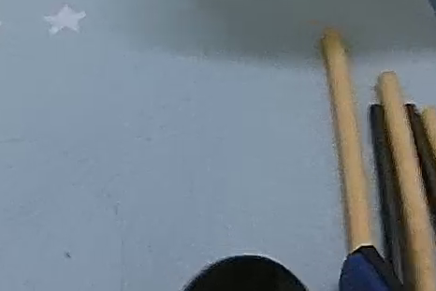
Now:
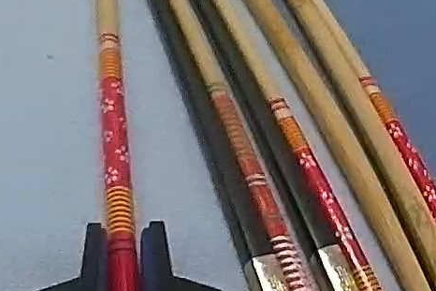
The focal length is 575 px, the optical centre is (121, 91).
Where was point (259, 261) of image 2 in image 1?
out of view
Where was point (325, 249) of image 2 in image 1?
out of view
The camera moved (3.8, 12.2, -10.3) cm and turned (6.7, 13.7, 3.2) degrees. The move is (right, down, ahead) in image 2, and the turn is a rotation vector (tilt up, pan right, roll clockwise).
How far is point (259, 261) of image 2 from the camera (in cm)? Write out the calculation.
Same point in image 1: out of view, so can't triangulate
Estimated depth ~ 12.4 cm
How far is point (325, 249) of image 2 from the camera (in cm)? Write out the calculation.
Same point in image 1: out of view, so can't triangulate
Estimated depth ~ 12.7 cm
